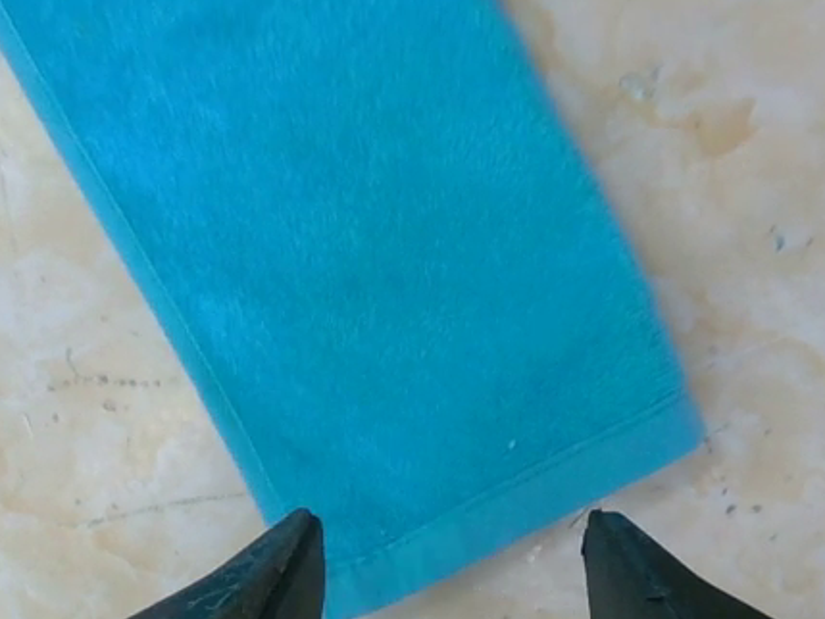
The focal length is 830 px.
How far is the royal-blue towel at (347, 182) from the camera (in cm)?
22.4
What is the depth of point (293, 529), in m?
0.131
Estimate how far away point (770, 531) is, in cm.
24.2
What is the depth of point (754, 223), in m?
0.233
